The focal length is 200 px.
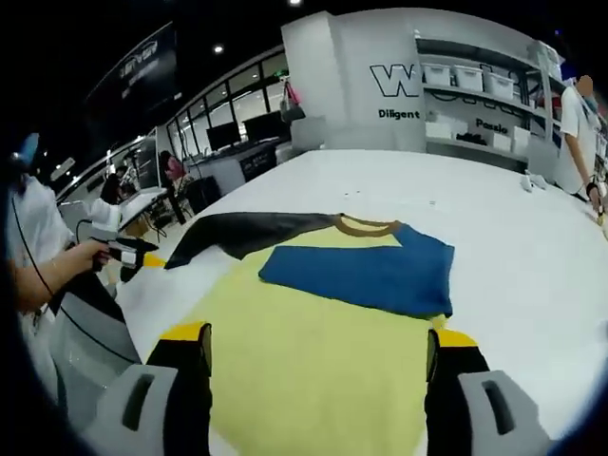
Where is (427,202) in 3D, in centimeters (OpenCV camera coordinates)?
(27.7, -8.6, 43.4)

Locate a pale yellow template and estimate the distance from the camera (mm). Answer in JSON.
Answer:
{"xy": [314, 342], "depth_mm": 212}

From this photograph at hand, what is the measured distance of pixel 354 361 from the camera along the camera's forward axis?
0.18 m

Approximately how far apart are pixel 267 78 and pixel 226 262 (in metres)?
4.07

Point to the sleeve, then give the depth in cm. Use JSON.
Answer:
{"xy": [241, 231], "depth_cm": 43.0}

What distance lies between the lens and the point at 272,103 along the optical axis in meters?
3.17

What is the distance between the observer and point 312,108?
2242 millimetres

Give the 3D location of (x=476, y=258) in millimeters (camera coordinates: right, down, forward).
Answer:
(276, 36, 260)

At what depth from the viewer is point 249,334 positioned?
0.23 m

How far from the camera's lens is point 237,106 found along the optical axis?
348.8cm

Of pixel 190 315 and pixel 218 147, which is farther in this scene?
pixel 218 147

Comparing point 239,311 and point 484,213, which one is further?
point 484,213

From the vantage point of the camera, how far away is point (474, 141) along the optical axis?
1356 mm

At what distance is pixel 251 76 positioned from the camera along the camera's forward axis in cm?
293.3

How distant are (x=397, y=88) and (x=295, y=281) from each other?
267.8 centimetres

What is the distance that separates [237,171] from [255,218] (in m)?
1.93

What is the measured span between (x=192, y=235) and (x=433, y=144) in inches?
97.88

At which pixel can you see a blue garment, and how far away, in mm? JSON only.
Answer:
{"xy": [366, 275], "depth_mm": 280}

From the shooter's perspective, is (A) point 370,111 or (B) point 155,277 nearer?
(B) point 155,277

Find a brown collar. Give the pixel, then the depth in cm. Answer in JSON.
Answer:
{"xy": [366, 226], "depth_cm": 38.6}

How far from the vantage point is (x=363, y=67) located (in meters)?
1.84
